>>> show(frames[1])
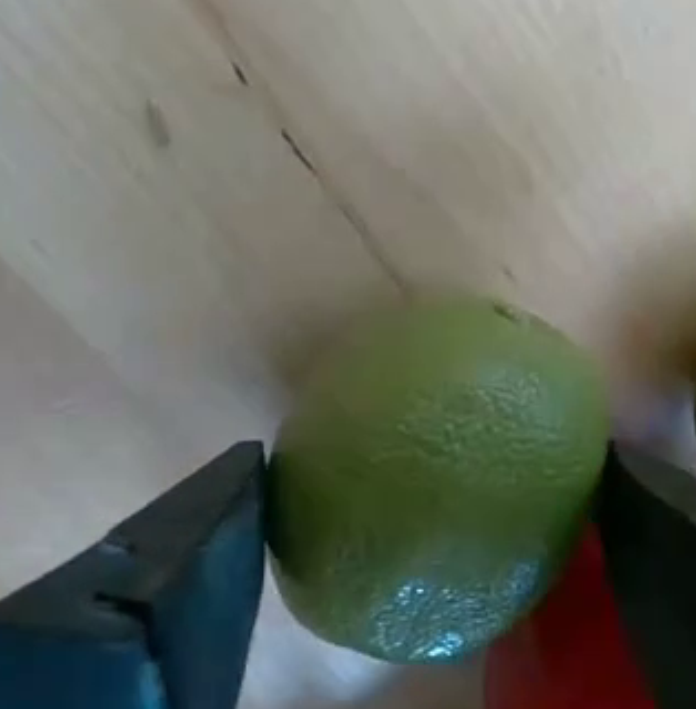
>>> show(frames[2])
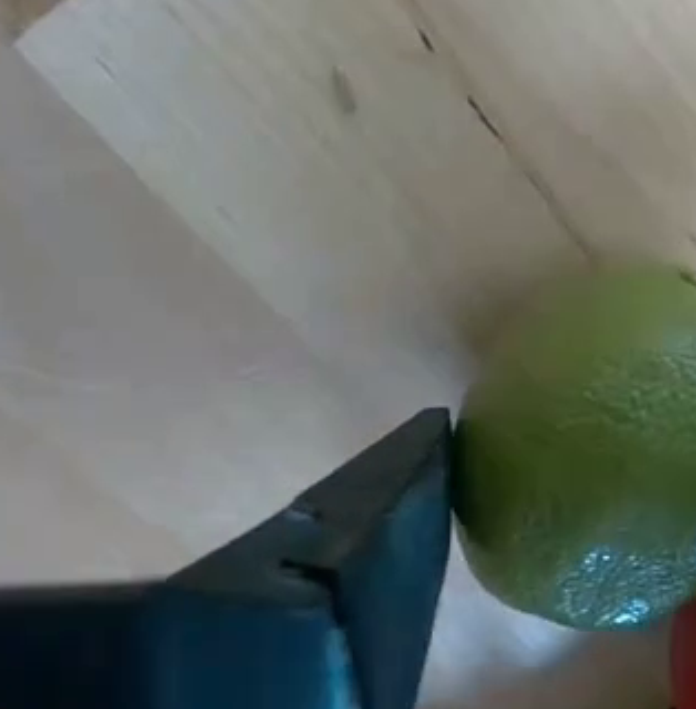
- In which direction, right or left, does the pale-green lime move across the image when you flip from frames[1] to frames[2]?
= right
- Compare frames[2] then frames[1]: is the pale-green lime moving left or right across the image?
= left
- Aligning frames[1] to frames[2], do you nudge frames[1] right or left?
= right
